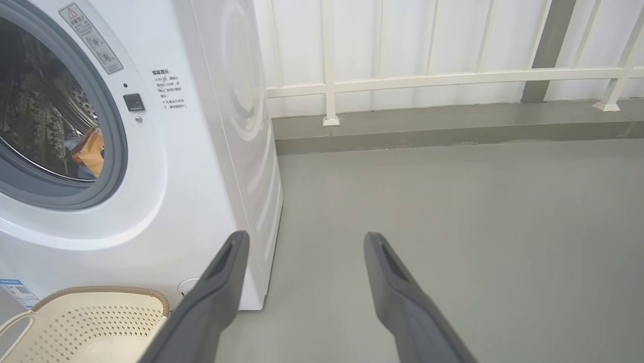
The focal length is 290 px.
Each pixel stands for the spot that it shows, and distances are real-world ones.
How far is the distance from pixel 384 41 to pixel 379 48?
2.7cm

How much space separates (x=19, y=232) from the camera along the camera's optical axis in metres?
0.45

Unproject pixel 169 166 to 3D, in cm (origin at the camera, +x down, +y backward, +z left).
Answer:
(-2.0, -37.9, 20.7)

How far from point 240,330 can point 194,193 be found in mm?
304

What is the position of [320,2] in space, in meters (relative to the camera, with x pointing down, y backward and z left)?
(-0.583, -0.967, 0.007)

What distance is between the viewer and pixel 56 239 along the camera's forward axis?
1.529 ft

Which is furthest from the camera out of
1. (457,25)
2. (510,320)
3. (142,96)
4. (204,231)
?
(457,25)

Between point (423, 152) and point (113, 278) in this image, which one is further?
point (423, 152)

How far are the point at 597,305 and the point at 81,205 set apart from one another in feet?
3.00

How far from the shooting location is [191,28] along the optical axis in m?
0.32

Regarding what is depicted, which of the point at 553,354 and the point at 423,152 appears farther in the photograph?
the point at 423,152

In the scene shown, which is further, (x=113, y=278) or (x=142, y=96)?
(x=113, y=278)

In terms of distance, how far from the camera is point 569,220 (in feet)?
2.38

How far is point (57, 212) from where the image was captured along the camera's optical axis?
0.45 meters

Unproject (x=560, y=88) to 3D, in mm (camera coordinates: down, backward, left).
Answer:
(-368, -1213, -941)

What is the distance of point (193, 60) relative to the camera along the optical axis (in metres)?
0.32

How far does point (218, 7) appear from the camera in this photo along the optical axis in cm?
39.5

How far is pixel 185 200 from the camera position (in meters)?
0.41

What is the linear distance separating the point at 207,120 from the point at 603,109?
1425 mm

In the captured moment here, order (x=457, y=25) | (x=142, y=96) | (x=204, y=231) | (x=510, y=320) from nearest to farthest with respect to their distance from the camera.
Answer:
(x=142, y=96) < (x=204, y=231) < (x=510, y=320) < (x=457, y=25)

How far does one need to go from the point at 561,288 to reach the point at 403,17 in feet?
2.95

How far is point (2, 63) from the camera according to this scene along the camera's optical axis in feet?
1.52

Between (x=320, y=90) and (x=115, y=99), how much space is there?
805mm
